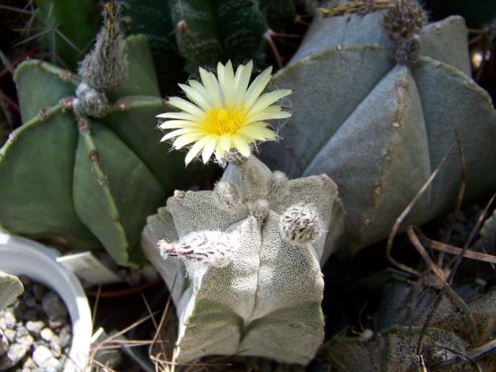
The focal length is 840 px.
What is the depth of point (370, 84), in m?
0.363
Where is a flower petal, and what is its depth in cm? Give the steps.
Pixel: (228, 86)
Opposite edges: (227, 62), (228, 109)
Size in the image = sqrt((228 - 227)^2 + (109 - 62)^2) = 47 px
True size: about 1.8 cm
Depth = focal length * true size / size in the image = 840 * 1.8 / 47 = 32.2 cm
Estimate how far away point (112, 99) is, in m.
0.363
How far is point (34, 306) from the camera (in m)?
0.415
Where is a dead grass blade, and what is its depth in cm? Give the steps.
Pixel: (458, 198)
Opposite edges: (441, 266), (457, 131)
Size in the image = sqrt((457 - 441)^2 + (266 - 131)^2) = 136 px
True size: about 5.9 cm
Depth = focal length * true size / size in the image = 840 * 5.9 / 136 = 36.4 cm
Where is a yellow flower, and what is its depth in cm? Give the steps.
Pixel: (224, 112)
Opposite edges: (162, 139), (288, 90)
Size in the image = sqrt((288 - 162)^2 + (139 - 90)^2) = 135 px
True size: about 5.2 cm
Depth = focal length * true size / size in the image = 840 * 5.2 / 135 = 32.4 cm
